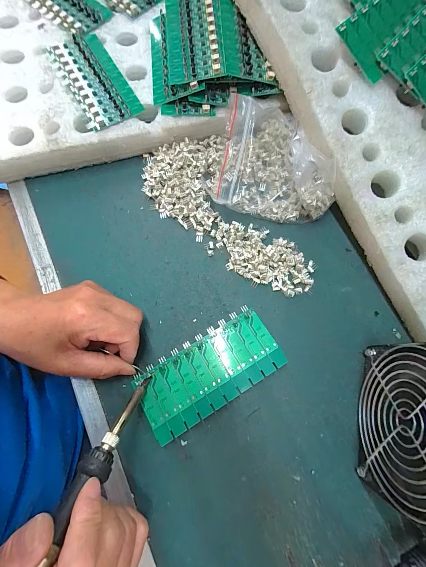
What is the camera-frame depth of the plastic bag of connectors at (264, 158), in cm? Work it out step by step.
Edges: (218, 167), (334, 196)
True size across the view ≈ 13.8 cm
Size in pixels = √((334 - 218)² + (196 - 167)²) = 120 px
Focal length ≈ 260 px
Distance from the camera = focal length × true size / size in pixels = 260 × 13.8 / 120 = 29.9 cm
